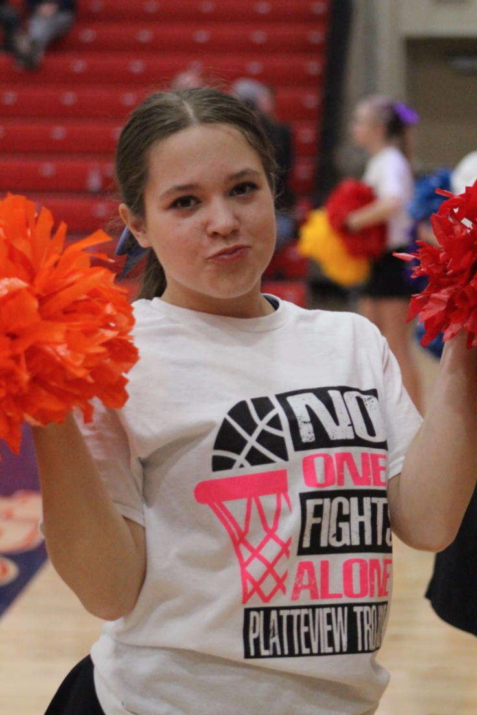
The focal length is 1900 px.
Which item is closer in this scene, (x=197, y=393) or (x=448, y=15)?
(x=197, y=393)

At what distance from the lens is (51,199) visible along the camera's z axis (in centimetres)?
1706

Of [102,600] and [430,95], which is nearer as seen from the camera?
[102,600]

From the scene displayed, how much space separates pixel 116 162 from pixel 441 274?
646 millimetres

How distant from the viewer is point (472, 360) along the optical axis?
2.21 metres

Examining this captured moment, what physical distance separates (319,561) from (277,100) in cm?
1628

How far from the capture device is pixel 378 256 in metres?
9.05

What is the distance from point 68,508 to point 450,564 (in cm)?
132

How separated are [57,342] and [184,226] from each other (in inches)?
19.4

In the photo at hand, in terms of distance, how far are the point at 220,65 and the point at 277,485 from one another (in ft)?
54.1

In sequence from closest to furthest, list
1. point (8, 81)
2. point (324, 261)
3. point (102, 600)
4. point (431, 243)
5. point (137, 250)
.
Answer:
point (102, 600)
point (137, 250)
point (431, 243)
point (324, 261)
point (8, 81)

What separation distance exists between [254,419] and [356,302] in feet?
47.4

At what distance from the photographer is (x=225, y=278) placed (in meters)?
2.26

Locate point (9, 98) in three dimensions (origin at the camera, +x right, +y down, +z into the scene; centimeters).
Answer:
(-221, -249, 1833)

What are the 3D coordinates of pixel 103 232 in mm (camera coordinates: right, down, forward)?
(-143, -132, 2008)

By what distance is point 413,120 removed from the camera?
953 cm

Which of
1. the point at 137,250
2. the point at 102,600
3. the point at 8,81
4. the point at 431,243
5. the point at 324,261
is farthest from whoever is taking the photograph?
the point at 8,81

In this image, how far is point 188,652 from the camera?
7.23 ft

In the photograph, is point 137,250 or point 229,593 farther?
point 137,250

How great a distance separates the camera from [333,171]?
56.2ft

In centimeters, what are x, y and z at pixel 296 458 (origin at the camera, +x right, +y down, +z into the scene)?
(7, 12, 227)

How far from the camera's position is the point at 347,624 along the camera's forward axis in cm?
225

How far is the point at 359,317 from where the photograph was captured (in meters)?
2.61
